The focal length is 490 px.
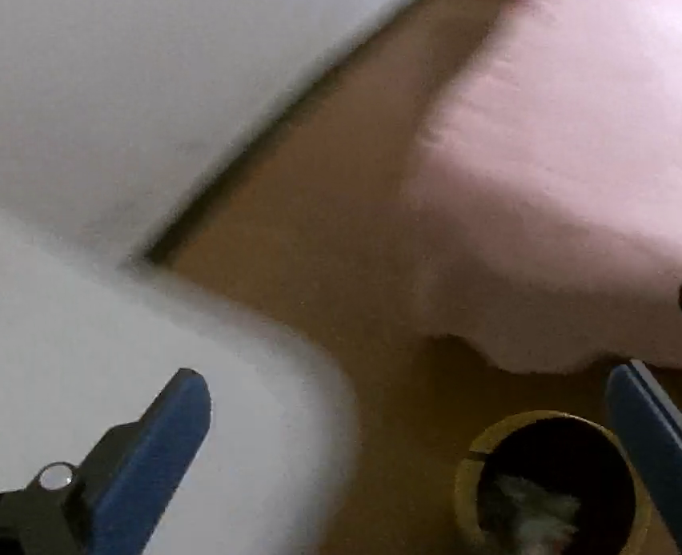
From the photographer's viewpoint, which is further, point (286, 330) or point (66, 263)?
point (286, 330)

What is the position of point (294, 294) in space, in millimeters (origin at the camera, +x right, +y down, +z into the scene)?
(-96, 34, 1000)

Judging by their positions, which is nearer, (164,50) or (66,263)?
(66,263)

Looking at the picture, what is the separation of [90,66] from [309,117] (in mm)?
801

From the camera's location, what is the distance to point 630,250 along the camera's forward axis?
52.1 cm

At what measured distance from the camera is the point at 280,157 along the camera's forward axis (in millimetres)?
1261

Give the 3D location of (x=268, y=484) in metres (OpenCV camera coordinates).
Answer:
(-0.025, 0.068, 0.152)

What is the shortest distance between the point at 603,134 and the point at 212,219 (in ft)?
2.78

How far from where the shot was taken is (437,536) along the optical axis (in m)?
0.70

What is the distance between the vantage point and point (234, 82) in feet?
3.43

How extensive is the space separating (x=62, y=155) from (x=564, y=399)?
0.98m

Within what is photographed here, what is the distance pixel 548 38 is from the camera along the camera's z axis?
0.88 m

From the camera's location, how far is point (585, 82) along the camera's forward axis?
0.77 meters

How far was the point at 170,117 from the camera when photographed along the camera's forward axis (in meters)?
0.89

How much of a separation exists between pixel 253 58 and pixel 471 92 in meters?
0.60

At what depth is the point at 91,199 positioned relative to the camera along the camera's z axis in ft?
2.57

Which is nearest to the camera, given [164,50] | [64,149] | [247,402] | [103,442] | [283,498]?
[103,442]

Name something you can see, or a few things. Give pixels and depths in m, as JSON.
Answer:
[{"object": "brown floor", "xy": [329, 208], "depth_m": 1.151}, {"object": "white tabletop", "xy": [8, 392], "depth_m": 0.163}, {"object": "pink bed cover", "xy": [632, 159], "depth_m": 0.639}, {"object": "round bin", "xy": [547, 504], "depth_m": 0.641}]
